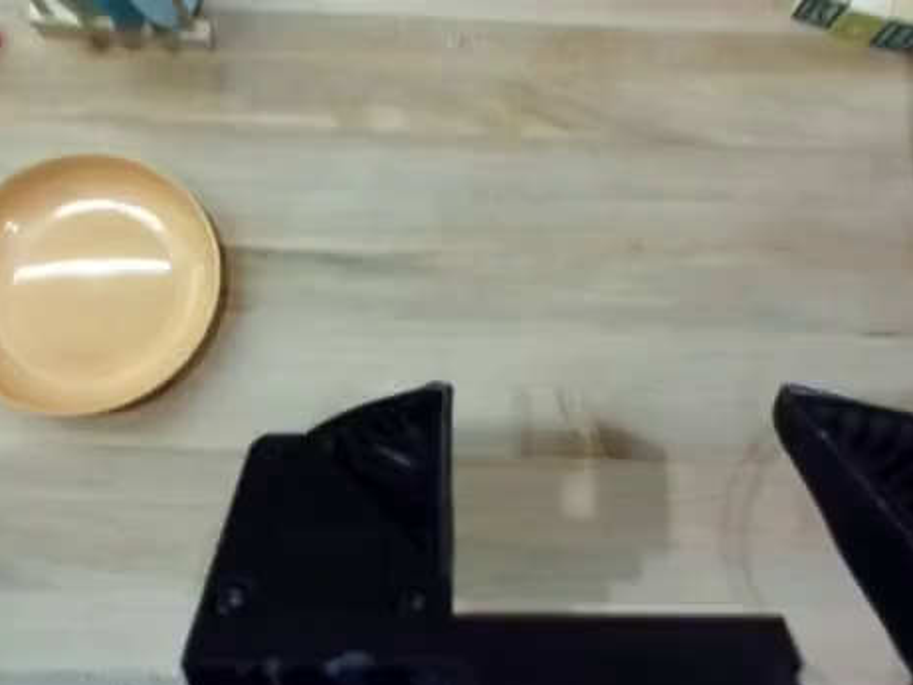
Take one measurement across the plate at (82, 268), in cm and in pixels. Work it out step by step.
Actual size ≈ 17.3 cm
Edge pixels: (81, 157), (81, 414)
Size in the image = 414 - 157 = 257 px
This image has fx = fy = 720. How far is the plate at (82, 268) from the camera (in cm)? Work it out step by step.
Depth = focal length · actual size / size in the image = 720 · 17.3 / 257 = 48.5 cm
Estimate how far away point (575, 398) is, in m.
0.48
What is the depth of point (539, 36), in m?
0.53
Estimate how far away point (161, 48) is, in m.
0.52
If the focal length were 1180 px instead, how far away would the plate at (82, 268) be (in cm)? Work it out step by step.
Depth = focal length · actual size / size in the image = 1180 · 17.3 / 257 = 79.4 cm
